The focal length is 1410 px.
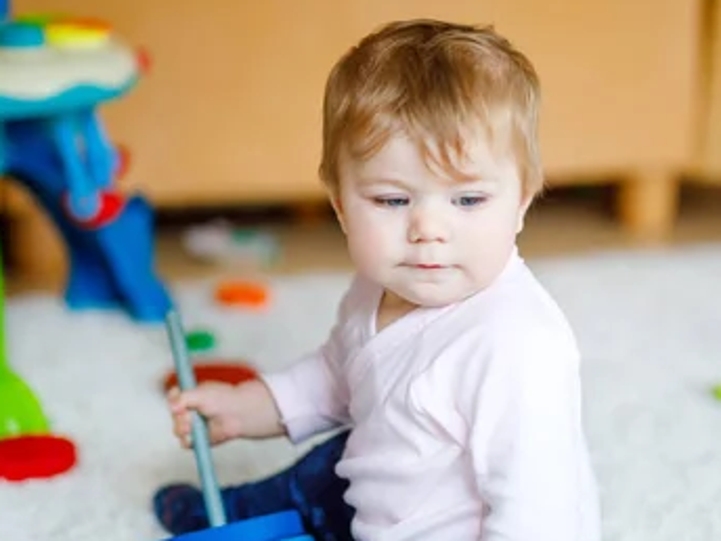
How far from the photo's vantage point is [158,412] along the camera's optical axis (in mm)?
1262

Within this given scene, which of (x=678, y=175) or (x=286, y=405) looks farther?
(x=678, y=175)

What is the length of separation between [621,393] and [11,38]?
2.08 ft

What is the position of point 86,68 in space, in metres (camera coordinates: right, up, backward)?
(-0.24, 0.17, -1.24)

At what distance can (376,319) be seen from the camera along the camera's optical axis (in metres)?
0.89

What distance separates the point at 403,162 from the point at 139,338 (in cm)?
72

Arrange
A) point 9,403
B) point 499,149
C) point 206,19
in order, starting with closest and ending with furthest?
point 499,149 → point 9,403 → point 206,19

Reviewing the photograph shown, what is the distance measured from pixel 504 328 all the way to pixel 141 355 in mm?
672

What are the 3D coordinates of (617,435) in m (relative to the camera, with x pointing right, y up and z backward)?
(0.22, -0.14, -1.20)

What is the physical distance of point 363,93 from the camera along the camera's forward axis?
2.61 feet

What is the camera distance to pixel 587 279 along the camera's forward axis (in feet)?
5.36

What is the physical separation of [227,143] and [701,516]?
2.80 ft

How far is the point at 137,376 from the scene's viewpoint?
1352mm

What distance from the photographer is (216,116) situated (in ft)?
5.58

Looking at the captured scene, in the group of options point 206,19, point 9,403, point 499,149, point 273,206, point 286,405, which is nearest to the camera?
point 499,149

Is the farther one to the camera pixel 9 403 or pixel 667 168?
pixel 667 168

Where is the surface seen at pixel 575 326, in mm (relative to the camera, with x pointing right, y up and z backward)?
(228, -59, -1485)

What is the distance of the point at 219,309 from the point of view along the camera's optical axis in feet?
5.08

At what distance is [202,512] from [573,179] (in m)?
1.00

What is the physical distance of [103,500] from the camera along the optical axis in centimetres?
108

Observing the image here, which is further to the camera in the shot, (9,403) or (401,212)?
(9,403)

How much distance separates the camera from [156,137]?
1690 mm

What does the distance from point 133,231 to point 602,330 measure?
20.1 inches
